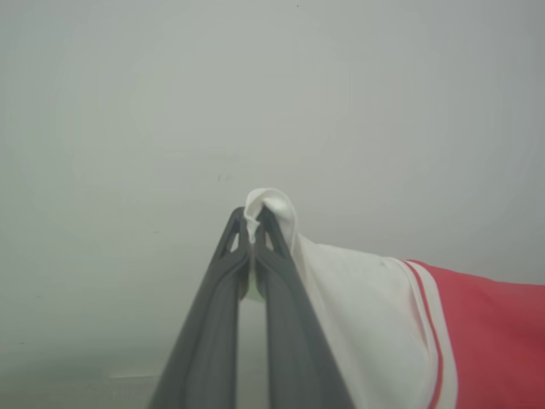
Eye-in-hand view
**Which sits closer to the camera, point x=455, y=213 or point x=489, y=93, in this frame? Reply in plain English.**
Of point x=455, y=213 and point x=489, y=93, the lower depth value goes to point x=489, y=93.

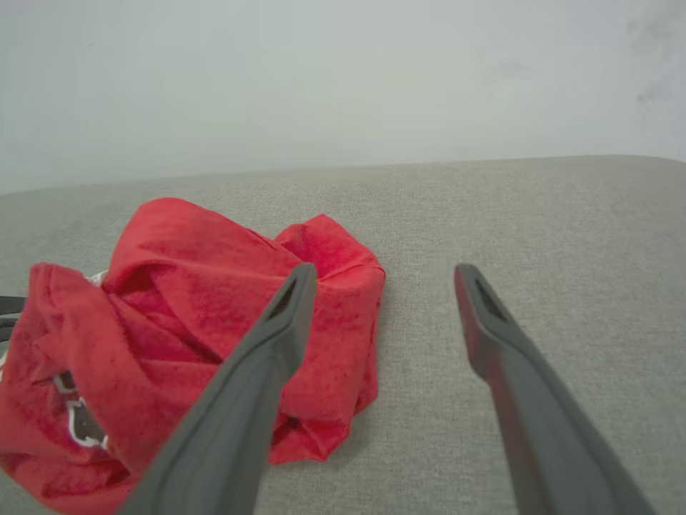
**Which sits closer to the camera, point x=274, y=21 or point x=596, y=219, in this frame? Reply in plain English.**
Of point x=274, y=21 and point x=596, y=219, the lower depth value goes to point x=596, y=219.

